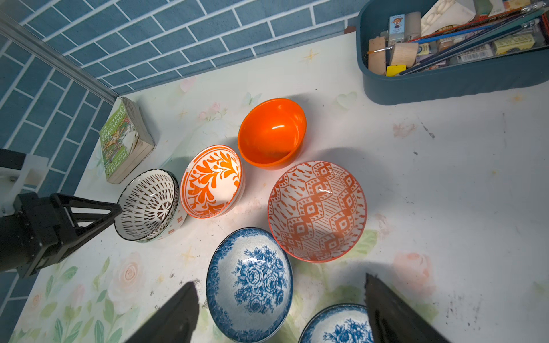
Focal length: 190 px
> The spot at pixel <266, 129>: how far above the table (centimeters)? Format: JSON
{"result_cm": 3}
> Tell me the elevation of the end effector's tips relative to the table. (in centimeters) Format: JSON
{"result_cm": 19}
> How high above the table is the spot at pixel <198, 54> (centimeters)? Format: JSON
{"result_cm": 2}
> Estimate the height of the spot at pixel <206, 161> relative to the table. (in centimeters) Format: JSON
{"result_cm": 5}
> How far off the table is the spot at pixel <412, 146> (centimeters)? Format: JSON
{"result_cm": 0}
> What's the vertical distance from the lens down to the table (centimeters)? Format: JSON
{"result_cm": 29}
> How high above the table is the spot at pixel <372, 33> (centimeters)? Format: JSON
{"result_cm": 3}
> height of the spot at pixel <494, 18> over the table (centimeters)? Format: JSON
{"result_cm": 3}
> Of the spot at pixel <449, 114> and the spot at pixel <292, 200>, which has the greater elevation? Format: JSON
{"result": "spot at pixel <292, 200>"}
